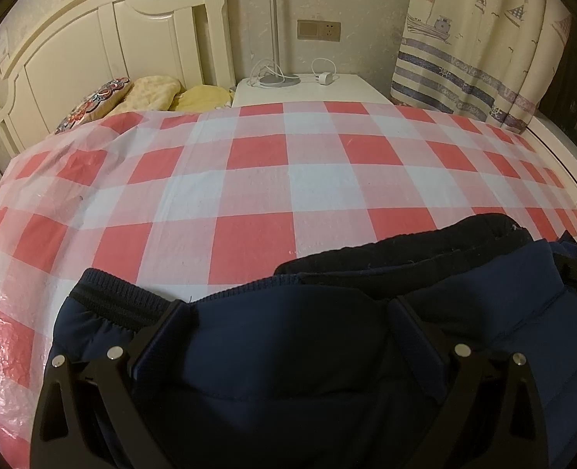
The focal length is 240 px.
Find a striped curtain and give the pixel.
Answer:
[483,58]

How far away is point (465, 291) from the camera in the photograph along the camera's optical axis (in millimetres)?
98

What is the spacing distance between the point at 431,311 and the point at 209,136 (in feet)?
0.858

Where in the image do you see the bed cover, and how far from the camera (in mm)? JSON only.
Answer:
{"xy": [251, 182], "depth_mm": 193}

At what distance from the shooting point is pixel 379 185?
18.9cm

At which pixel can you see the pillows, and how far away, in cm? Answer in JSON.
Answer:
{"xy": [150, 93], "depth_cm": 60.0}

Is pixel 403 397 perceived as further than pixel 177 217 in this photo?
No

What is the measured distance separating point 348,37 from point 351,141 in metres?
0.861

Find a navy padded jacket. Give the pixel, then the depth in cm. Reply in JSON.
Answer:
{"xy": [290, 368], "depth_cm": 8.2}

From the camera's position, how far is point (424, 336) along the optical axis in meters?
0.073

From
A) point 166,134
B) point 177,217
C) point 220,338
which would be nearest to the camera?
point 220,338

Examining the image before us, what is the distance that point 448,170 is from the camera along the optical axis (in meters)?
0.206

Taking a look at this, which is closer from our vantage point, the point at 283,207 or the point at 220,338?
the point at 220,338

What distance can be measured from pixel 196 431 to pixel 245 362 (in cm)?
3.7

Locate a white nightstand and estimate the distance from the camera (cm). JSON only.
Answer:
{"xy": [309, 89], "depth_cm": 69.0}

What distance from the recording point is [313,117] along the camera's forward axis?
26.2cm

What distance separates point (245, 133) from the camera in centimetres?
24.2

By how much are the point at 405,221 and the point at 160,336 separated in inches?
6.77

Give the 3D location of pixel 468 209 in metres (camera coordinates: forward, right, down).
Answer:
(0.174, 0.166, -0.023)

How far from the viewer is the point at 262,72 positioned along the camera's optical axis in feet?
2.599

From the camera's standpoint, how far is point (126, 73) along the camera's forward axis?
0.637m

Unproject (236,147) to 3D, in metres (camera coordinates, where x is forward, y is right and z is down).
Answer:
(0.226, -0.053, -0.087)
